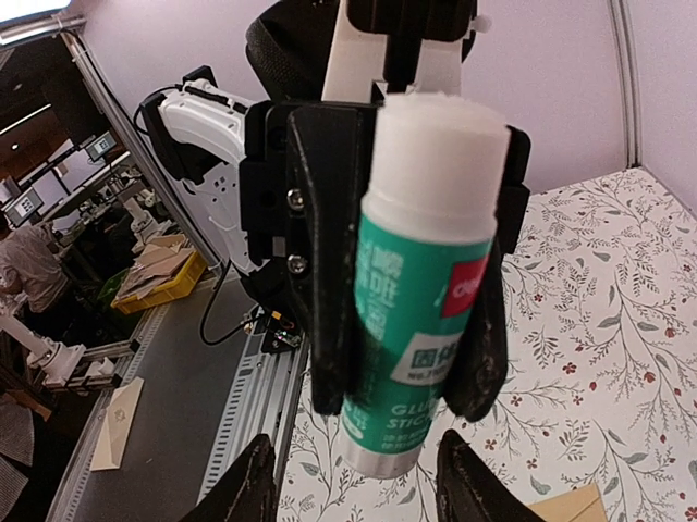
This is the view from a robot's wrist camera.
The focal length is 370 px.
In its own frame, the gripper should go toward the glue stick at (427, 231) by one centimetre right and seven centimetres up.
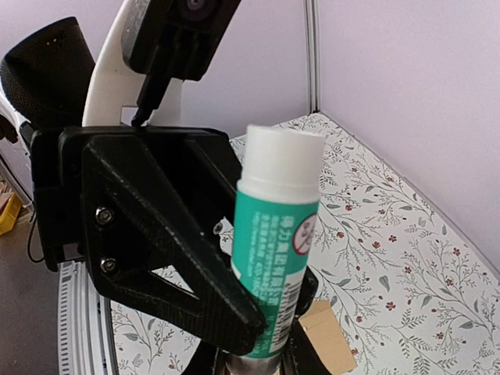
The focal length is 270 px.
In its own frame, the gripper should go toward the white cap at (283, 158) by one centimetre right and seven centimetres up.
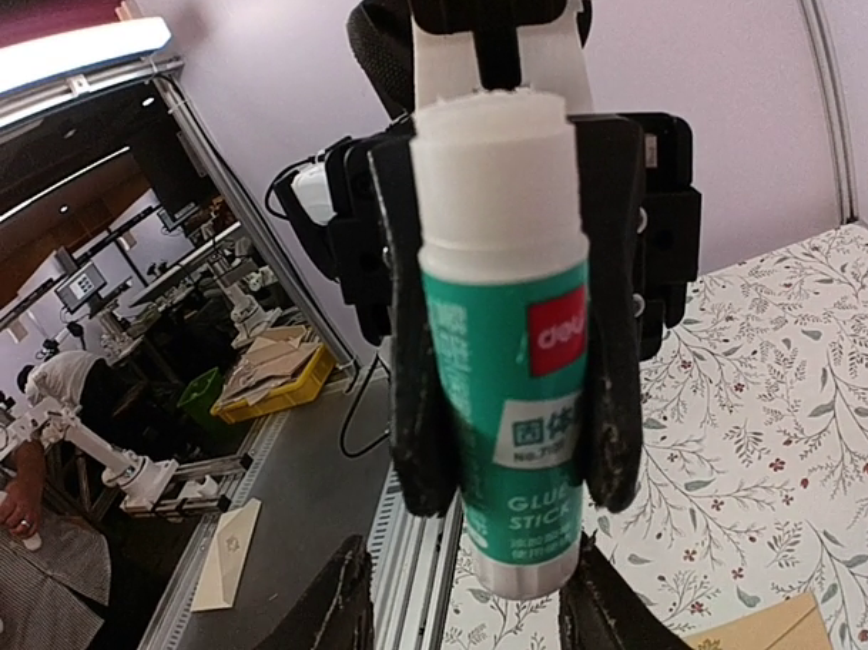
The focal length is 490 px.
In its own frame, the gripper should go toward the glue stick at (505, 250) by zero centimetres right and seven centimetres up.
